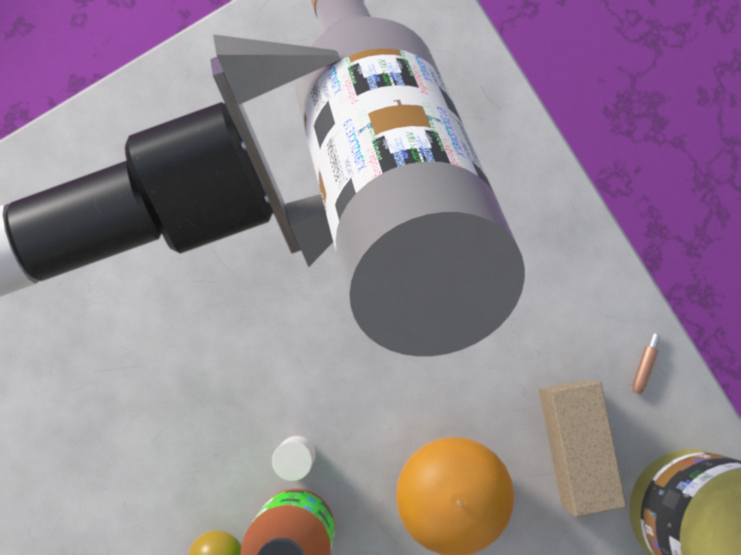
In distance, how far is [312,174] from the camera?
3.182ft

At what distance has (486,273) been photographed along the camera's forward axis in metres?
0.566

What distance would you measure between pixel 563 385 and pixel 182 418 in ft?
0.894

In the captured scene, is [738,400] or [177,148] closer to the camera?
[177,148]

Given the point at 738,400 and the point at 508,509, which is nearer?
the point at 508,509

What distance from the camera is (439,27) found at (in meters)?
0.977

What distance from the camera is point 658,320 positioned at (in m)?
0.964

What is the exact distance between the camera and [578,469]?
89.1cm

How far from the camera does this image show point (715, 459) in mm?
863

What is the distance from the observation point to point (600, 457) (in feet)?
2.925

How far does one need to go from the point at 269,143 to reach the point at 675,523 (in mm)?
392

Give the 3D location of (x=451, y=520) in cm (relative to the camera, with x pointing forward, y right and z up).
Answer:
(88.3, 5.4, -16.1)

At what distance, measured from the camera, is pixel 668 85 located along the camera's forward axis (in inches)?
62.48

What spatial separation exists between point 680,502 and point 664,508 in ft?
0.103

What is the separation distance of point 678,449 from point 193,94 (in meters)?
0.436

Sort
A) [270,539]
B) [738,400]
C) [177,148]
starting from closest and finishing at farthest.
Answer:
1. [177,148]
2. [270,539]
3. [738,400]

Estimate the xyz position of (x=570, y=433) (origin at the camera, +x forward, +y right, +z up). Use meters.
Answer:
(0.892, 0.134, -0.105)
